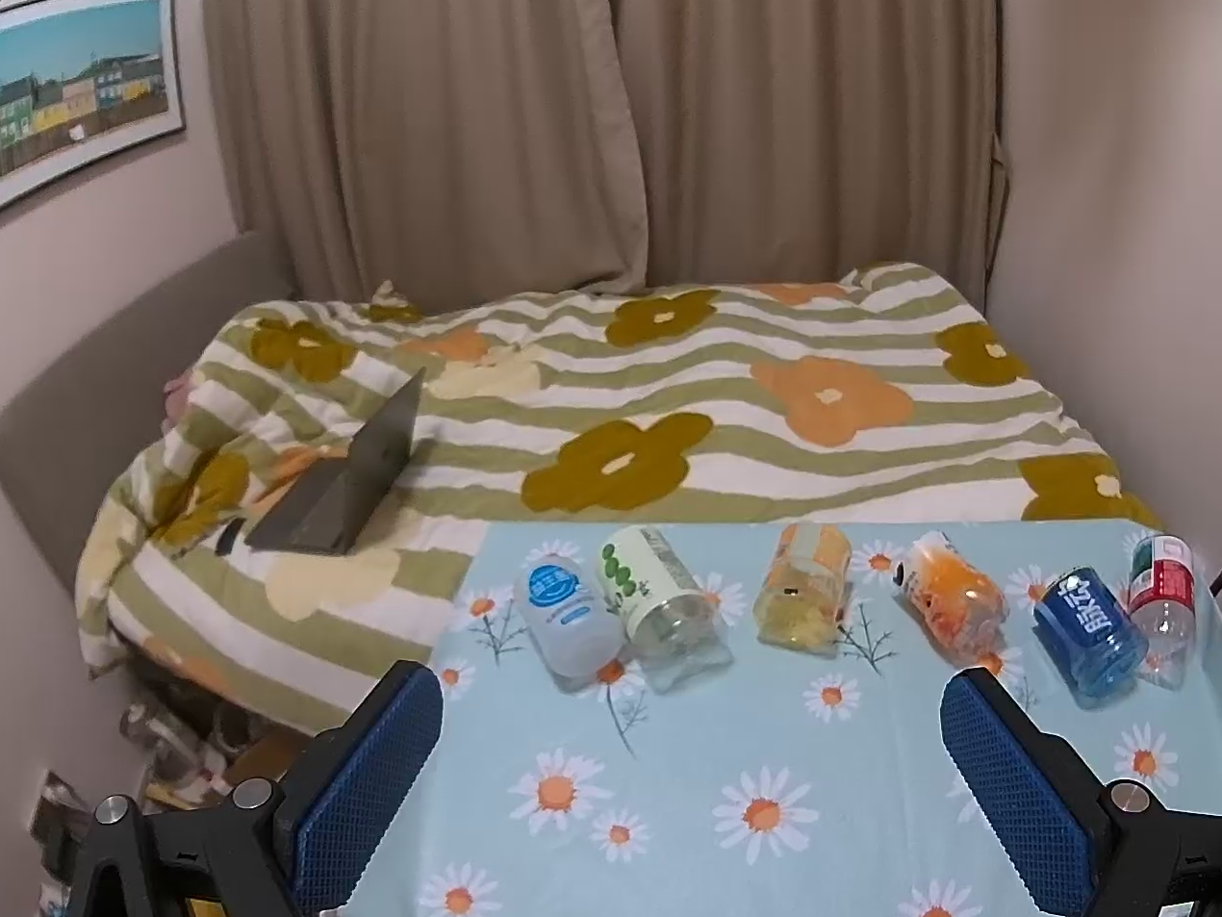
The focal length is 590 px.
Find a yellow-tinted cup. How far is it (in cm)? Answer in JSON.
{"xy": [801, 589], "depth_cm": 39.5}
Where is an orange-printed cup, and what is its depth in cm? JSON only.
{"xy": [954, 603], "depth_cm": 38.4}
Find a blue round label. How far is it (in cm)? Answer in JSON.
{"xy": [553, 585], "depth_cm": 40.3}
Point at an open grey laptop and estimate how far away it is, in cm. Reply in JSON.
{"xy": [353, 478], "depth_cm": 74.2}
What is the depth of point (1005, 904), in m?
0.256
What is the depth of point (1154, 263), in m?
0.773
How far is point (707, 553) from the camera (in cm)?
50.8
